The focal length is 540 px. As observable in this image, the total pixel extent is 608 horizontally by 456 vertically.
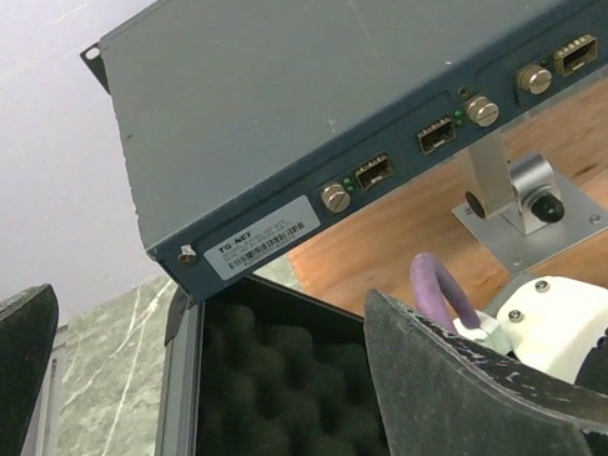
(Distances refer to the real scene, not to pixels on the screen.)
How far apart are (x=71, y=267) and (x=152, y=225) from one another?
0.489 metres

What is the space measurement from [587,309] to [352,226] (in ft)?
1.231

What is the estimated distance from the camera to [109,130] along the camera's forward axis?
544mm

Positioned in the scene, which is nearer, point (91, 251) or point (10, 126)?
point (10, 126)

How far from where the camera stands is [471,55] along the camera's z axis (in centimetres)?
21.8

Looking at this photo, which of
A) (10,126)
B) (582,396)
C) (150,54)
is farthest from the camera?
(10,126)

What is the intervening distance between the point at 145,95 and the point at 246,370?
17.5 cm

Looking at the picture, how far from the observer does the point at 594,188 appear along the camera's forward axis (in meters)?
0.529

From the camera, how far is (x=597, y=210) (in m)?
0.510

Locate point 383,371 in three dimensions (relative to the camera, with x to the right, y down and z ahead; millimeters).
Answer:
(19, 35, 134)

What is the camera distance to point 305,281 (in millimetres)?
578

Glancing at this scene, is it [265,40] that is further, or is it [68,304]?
[68,304]

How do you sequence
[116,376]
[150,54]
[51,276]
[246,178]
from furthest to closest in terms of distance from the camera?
[51,276] > [116,376] > [150,54] > [246,178]

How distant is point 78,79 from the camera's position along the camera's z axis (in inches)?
19.68

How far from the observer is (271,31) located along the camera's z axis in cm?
29.9

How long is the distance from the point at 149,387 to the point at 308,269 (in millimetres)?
219

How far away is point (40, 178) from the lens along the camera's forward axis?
1.836 feet

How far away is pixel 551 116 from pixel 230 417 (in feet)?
1.583

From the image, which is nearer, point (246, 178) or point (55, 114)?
point (246, 178)

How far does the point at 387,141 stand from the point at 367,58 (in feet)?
0.143

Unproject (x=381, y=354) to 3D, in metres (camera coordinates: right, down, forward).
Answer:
(0.018, 0.031, 0.135)

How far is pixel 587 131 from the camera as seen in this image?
57.4 cm

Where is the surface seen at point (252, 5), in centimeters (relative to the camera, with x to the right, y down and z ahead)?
(-3.2, -13.7, 33.3)
